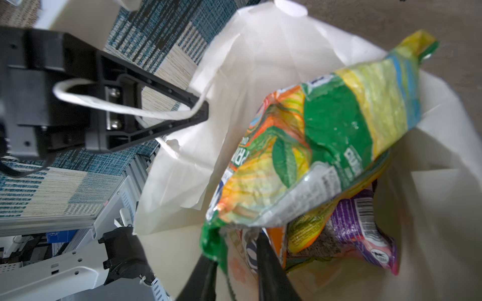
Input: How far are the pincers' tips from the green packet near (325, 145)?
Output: approx. 6.8 centimeters
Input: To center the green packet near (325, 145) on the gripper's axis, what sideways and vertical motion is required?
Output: 4.1 centimeters to the right; 5.4 centimeters up
